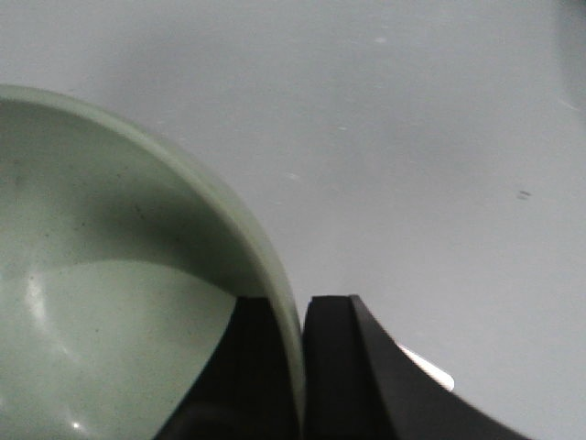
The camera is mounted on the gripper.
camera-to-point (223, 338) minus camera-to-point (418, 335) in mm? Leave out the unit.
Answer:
-136
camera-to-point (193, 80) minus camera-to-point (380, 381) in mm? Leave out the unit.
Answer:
168
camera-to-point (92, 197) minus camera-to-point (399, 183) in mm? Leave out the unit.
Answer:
-82
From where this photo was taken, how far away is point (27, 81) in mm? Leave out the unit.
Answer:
263
